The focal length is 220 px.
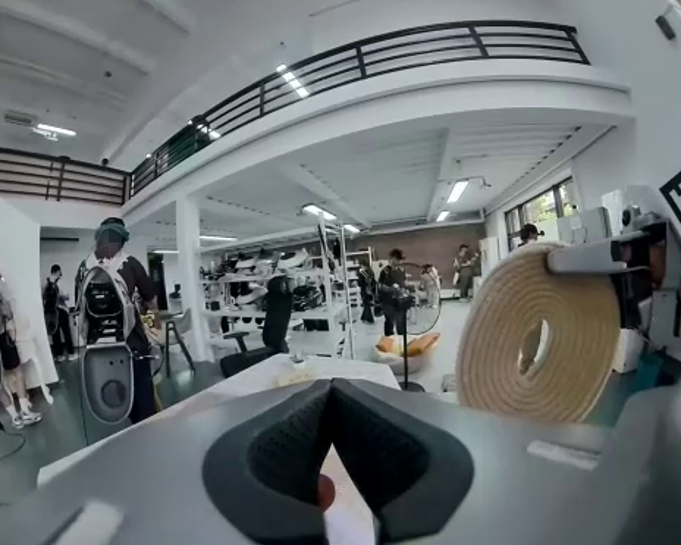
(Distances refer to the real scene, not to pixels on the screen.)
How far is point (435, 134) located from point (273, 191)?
267.8 centimetres

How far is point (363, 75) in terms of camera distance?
1.818 m

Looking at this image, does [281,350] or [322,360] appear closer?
[322,360]

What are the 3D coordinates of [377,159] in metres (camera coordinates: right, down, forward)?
(0.530, -1.578, 2.870)

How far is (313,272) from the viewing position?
2091 mm

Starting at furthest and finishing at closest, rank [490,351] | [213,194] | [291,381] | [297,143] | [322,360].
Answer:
[213,194], [297,143], [322,360], [291,381], [490,351]

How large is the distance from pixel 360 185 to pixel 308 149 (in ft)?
6.562

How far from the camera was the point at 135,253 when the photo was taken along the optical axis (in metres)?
4.162

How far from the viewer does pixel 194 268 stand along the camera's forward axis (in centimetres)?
264.6

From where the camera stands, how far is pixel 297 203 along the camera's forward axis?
444.1 centimetres

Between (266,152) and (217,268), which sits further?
(217,268)

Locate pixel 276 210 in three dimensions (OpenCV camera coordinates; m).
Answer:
(-1.435, -1.395, 4.765)

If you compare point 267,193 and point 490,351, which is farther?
point 267,193

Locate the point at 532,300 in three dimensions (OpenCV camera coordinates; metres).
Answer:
(0.195, 0.029, 0.186)

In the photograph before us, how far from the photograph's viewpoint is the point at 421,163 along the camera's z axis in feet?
10.028

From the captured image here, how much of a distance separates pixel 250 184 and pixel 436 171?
9.941 feet

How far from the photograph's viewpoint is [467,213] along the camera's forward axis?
4.927 m

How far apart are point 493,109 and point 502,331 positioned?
82.54 inches

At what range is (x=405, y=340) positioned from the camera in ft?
7.177

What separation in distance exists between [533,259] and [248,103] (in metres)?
3.429

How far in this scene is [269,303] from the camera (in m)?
2.013

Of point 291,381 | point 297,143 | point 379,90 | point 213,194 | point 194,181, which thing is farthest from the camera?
point 213,194

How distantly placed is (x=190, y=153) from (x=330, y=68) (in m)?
2.374
